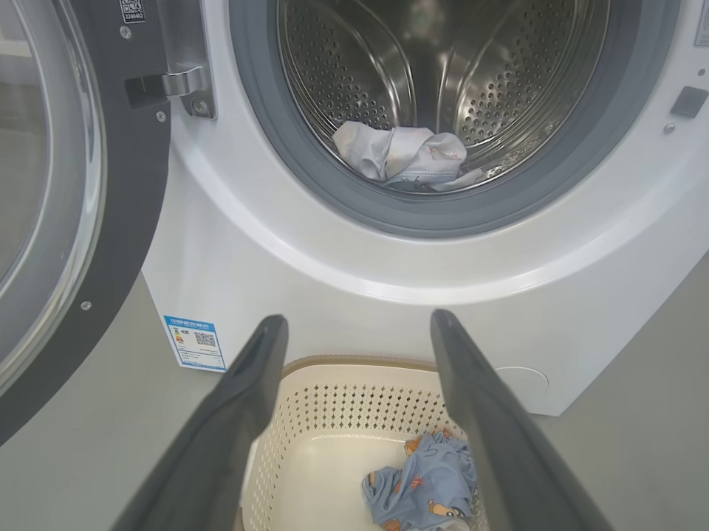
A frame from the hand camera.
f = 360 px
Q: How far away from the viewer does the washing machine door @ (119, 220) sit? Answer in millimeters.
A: approx. 253 mm
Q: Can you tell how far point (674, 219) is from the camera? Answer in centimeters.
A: approx. 30.0 cm
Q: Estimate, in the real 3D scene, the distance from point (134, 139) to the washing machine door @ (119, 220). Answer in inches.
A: approx. 2.2 in
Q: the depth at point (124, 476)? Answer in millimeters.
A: approx. 428 mm
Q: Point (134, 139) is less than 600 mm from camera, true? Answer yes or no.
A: yes
